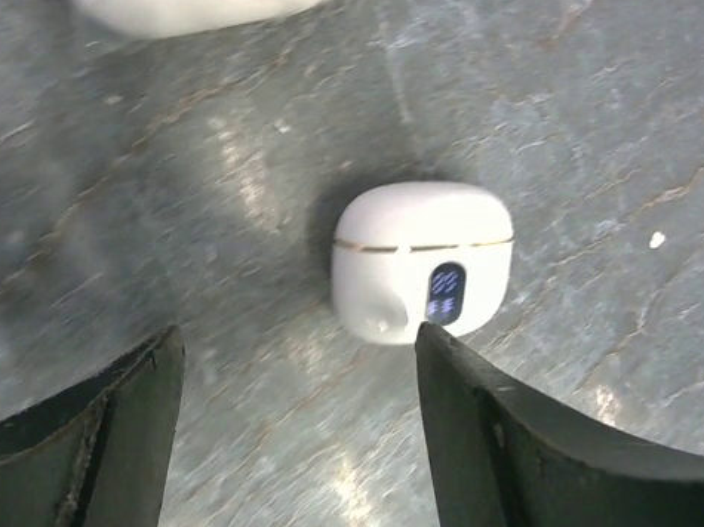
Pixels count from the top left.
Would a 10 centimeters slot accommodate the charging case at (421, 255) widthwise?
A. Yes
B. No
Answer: A
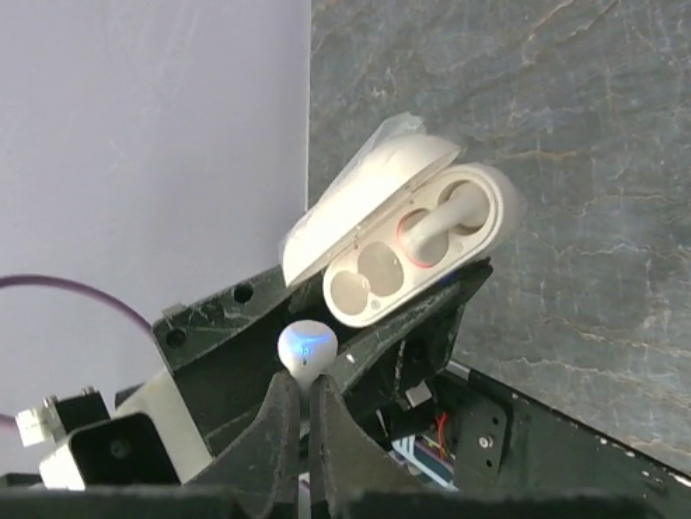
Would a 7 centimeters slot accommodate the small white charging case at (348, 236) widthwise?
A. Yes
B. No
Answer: A
